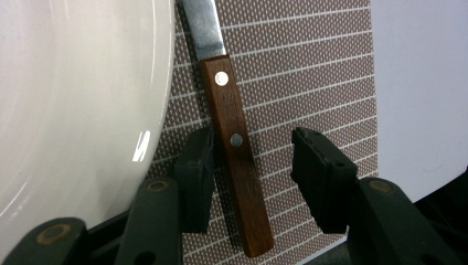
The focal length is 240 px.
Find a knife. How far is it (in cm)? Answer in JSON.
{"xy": [240, 171], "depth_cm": 11.0}
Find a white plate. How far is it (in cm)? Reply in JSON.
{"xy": [86, 49], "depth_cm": 6.4}
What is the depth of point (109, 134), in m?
0.067
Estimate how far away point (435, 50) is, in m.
0.163
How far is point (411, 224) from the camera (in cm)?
5.4
